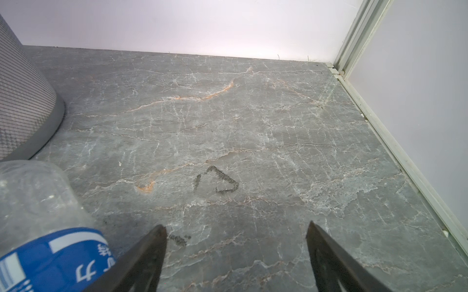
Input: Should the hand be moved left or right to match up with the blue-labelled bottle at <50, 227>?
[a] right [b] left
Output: b
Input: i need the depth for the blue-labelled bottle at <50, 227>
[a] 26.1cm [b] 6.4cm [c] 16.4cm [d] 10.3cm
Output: d
